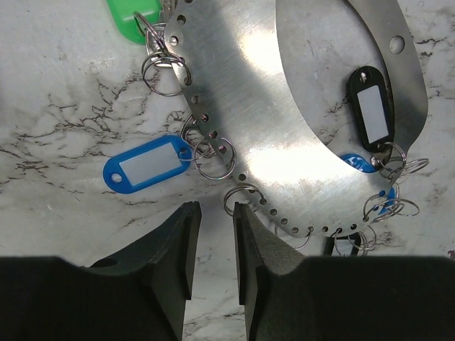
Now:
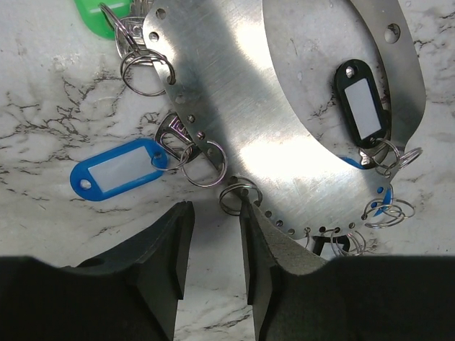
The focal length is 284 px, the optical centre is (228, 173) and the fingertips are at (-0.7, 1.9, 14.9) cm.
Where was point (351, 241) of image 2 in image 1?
[361, 236]
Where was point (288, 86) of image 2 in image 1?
[305, 85]
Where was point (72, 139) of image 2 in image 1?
[105, 136]
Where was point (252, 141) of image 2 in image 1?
[261, 141]
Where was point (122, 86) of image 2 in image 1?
[150, 86]
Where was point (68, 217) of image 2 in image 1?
[100, 208]
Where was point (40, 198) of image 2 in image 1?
[76, 191]
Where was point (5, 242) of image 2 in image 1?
[44, 231]
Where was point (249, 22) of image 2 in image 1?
[262, 30]
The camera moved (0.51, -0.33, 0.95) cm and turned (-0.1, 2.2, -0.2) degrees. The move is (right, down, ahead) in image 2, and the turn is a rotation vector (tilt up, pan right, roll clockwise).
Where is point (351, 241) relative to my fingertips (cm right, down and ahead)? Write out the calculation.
In image 1: (361, 236)
Lens distortion: small
Without the rotation = (361, 236) rotated by (0.1, -2.2, 0.2) degrees = (348, 235)
Parallax in y = 235 - 241 = -6 px, too small to triangulate
Depth ≈ 17.9 cm
Right of the camera = (x - centre x) * depth / focal length = (351 - 228) * 17.9 / 284 = 7.8 cm
Down from the camera = (y - centre y) * depth / focal length = (241 - 173) * 17.9 / 284 = 4.3 cm
From the fingertips = (right, down, depth) - fingertips = (7.8, 4.3, 17.9) - (-0.7, 1.9, 14.9) = (8.5, 2.4, 3.0) cm
If I closed now, would that point be between the fingertips? no
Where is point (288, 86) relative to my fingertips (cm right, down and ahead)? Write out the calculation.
In image 1: (305, 85)
Lens distortion: small
Without the rotation = (305, 85) rotated by (0.1, -2.2, 0.2) degrees = (294, 86)
Parallax in x = 294 - 288 = 6 px, too small to triangulate
Depth ≈ 14.3 cm
Right of the camera = (x - centre x) * depth / focal length = (288 - 228) * 14.3 / 284 = 3.0 cm
Down from the camera = (y - centre y) * depth / focal length = (86 - 173) * 14.3 / 284 = -4.4 cm
From the fingertips = (right, down, depth) - fingertips = (3.0, -4.4, 14.3) - (-0.7, 1.9, 14.9) = (3.7, -6.3, -0.6) cm
If I closed now, would that point be between the fingertips? no
